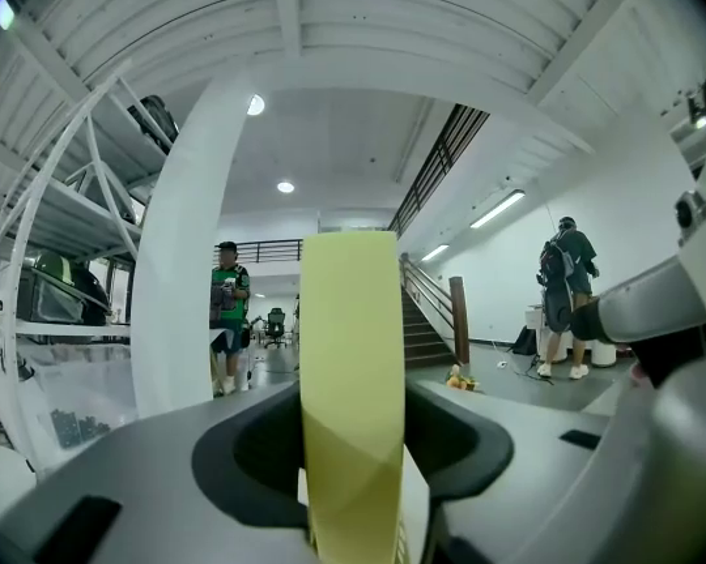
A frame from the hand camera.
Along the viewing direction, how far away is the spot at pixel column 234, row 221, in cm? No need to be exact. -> Looks like 657 cm.
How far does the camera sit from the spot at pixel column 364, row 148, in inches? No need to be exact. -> It's roughly 212 in from the lens.
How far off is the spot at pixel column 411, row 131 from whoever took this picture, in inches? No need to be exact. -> The spot at pixel column 411, row 131 sits about 192 in away.
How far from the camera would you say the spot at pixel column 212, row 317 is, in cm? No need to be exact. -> Maybe 138 cm.
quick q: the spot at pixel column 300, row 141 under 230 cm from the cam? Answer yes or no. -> no
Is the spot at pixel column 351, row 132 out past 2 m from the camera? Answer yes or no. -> yes
